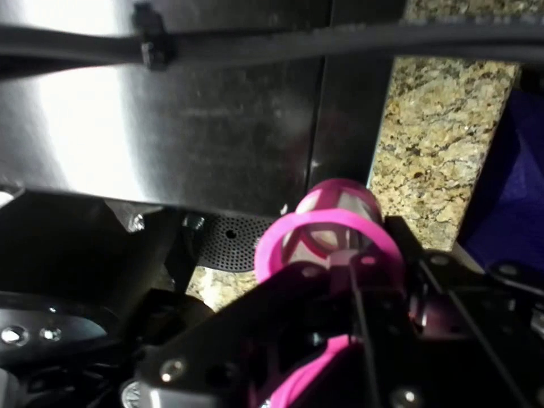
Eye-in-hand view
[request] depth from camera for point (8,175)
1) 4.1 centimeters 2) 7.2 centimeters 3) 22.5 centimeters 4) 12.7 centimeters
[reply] 3
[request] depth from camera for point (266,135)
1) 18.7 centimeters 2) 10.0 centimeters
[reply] 1
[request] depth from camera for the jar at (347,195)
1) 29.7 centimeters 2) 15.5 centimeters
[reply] 2
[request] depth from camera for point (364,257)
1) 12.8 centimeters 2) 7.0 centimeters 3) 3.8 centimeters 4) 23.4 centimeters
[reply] 1
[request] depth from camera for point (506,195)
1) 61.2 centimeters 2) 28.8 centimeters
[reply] 1
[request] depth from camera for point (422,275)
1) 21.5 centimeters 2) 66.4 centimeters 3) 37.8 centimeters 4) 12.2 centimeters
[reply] 4
